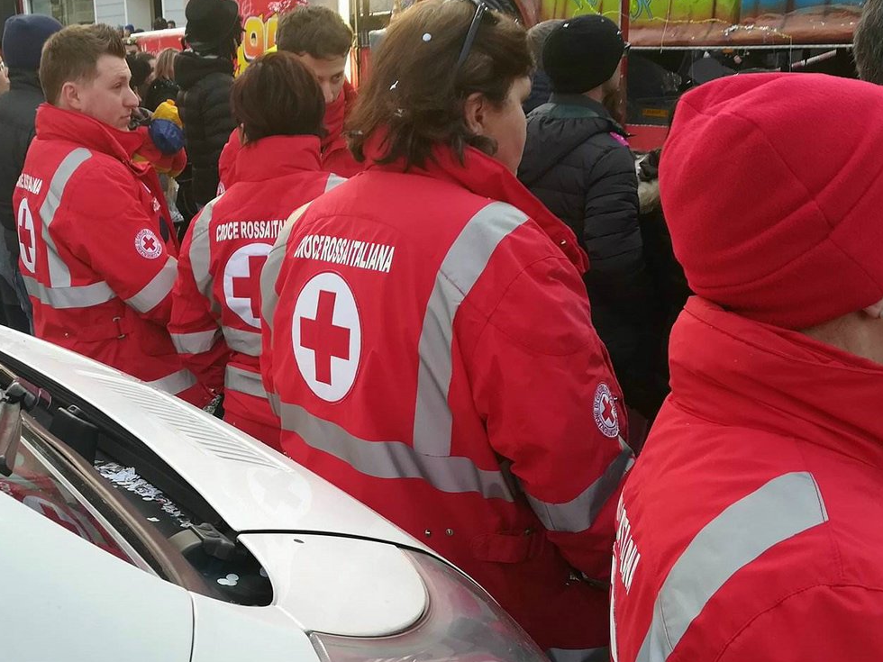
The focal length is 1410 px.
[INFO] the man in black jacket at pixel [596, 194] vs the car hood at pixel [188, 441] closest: the car hood
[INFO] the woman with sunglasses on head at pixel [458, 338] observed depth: 206 centimeters
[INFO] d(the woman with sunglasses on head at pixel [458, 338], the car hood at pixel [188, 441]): 43 centimeters
